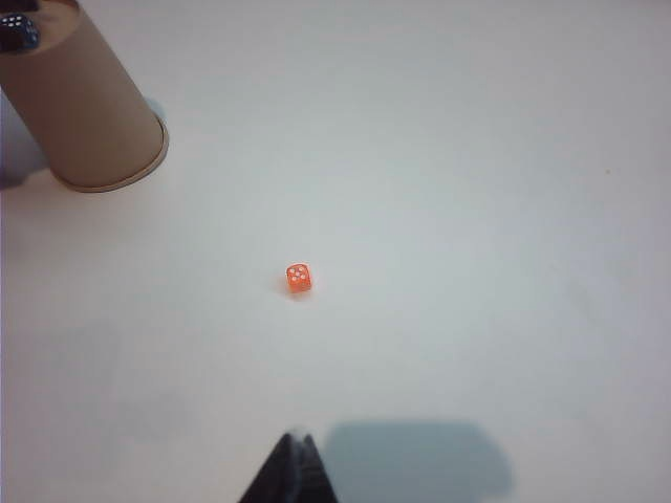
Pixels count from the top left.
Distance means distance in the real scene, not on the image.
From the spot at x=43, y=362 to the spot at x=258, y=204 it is 5.7 in.
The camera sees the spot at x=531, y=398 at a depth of 9.5 in.
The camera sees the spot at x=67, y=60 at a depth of 9.4 in.
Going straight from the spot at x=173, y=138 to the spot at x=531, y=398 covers 10.6 in.
